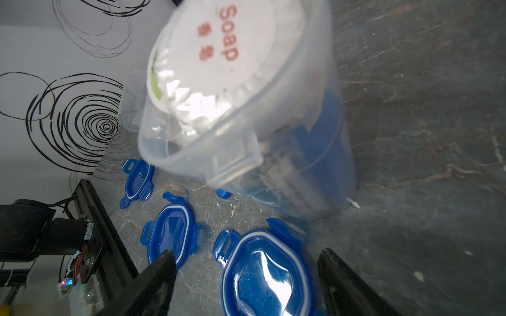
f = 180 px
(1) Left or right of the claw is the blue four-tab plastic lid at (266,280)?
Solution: Right, I think.
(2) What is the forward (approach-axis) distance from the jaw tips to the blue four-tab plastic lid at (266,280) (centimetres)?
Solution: Approx. 3.0 cm.
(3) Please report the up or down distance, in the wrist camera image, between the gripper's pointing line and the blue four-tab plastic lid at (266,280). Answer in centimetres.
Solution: Offset is 7.0 cm down.
